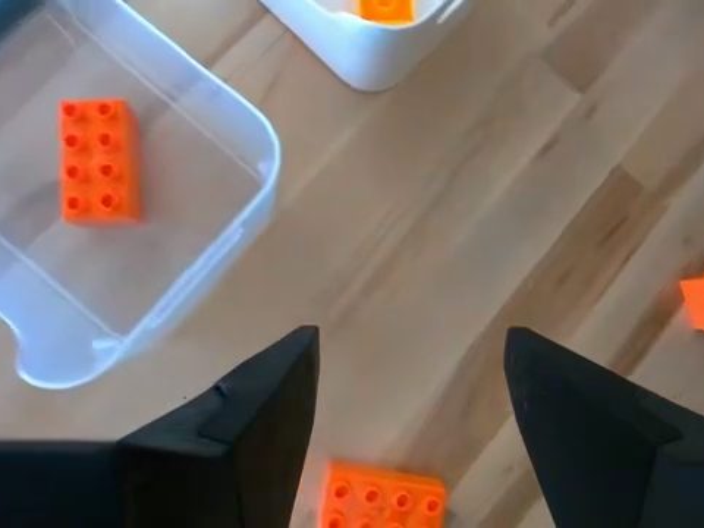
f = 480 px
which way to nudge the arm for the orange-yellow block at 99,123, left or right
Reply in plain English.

Relative to the gripper, the orange-yellow block at 99,123 is on the left.

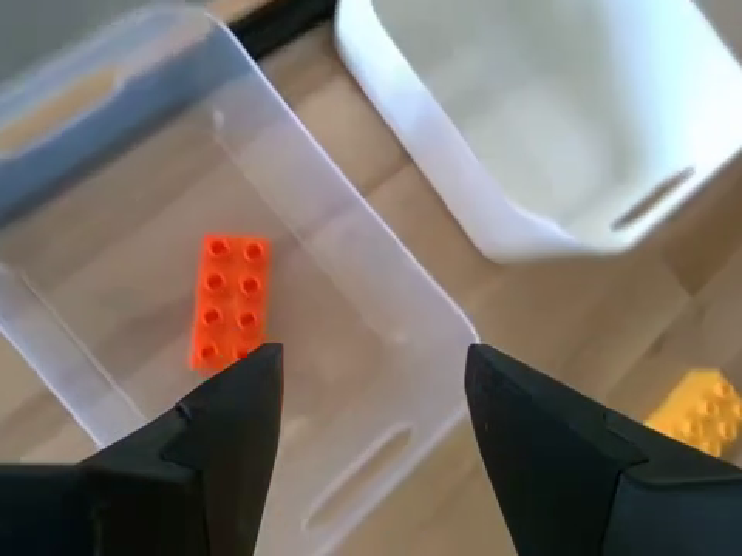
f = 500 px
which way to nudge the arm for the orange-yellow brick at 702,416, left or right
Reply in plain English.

Relative to the gripper, the orange-yellow brick at 702,416 is on the right.

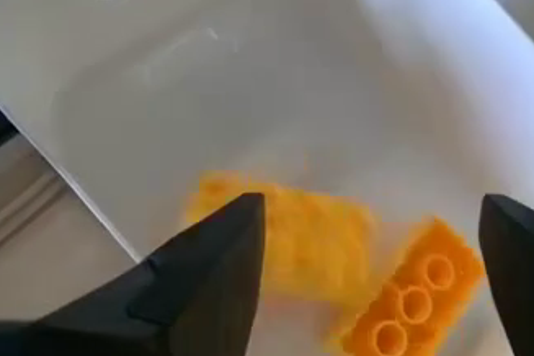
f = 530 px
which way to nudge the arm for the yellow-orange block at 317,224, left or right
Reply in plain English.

Relative to the gripper, the yellow-orange block at 317,224 is on the left.

